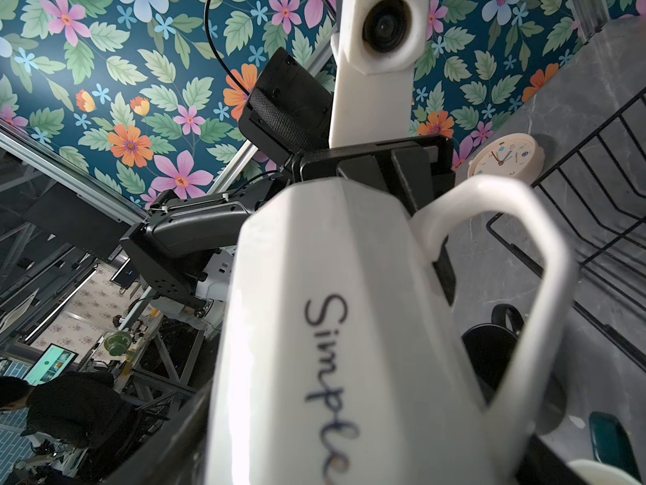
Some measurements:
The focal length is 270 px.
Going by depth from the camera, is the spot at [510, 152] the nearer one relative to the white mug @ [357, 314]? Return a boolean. False
